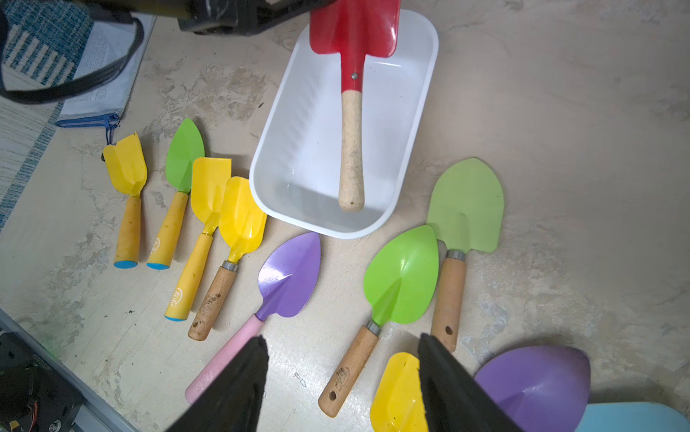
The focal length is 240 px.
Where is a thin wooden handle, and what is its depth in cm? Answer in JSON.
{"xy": [331, 399], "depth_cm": 23.3}
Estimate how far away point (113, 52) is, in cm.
48.5
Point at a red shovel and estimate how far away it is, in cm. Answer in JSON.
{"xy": [353, 27], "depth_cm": 19.8}
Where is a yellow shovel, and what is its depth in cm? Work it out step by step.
Pixel: (123, 156)
Opposite edges: (122, 139), (135, 265)
Size in the image = √((135 - 122)² + (265 - 139)²) = 127 px
Physical size ≈ 20.2 cm
Depth = focal length × physical size / size in the image = 240 × 20.2 / 127 = 38.2 cm
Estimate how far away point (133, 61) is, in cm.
46.7
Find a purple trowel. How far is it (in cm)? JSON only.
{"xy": [288, 273], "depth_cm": 30.1}
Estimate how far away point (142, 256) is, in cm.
36.4
